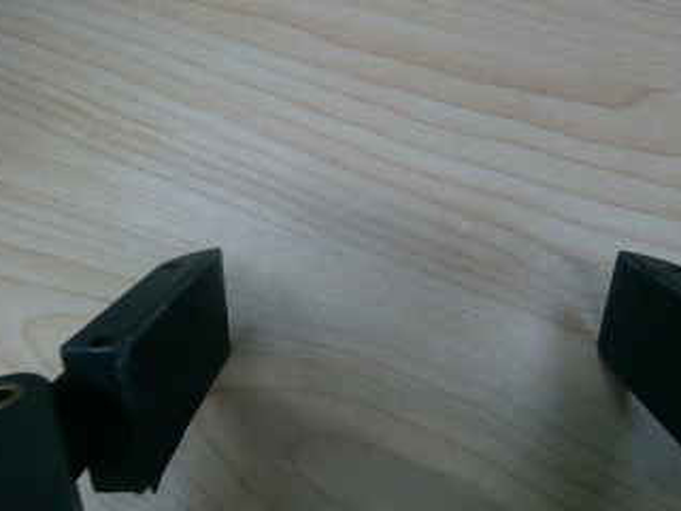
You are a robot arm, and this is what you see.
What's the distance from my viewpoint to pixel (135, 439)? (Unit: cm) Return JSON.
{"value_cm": 6.3}

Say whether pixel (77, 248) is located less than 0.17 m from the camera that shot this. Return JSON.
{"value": true}

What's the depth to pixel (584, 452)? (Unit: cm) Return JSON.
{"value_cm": 8.8}

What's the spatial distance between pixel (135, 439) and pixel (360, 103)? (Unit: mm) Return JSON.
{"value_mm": 104}

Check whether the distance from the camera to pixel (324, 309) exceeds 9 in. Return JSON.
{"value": false}

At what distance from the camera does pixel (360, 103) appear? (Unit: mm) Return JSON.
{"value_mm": 134}

